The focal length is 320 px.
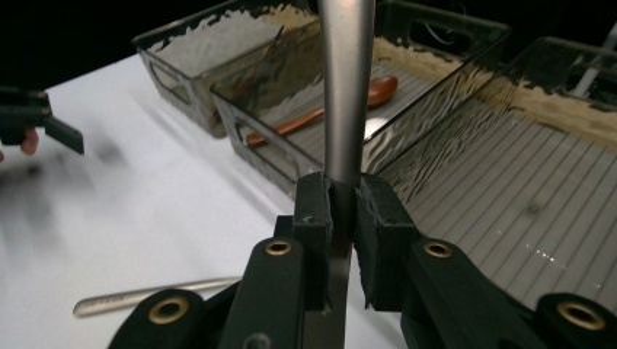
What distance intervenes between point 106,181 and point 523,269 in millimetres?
381

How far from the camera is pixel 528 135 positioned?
1.016 ft

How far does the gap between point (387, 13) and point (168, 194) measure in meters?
0.339

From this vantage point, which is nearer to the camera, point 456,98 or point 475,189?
point 475,189

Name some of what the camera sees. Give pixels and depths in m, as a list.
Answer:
- knife (348, 93): 0.083 m

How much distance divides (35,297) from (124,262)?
0.221ft

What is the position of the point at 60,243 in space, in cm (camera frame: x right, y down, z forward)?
(-21.9, 6.0, 27.8)

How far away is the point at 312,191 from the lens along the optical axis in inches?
3.54

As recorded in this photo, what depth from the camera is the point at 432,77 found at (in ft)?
1.270

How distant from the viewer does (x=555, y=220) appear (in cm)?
24.3

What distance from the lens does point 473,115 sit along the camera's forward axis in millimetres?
266

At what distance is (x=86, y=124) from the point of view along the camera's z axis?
0.401 metres

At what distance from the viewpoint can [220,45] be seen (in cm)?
46.0

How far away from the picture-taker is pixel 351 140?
88mm

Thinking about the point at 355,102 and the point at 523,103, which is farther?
the point at 523,103

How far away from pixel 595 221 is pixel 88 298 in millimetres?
391

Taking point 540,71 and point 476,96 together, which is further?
point 540,71

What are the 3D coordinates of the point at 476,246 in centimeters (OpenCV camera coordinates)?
(12.7, 5.3, 23.5)
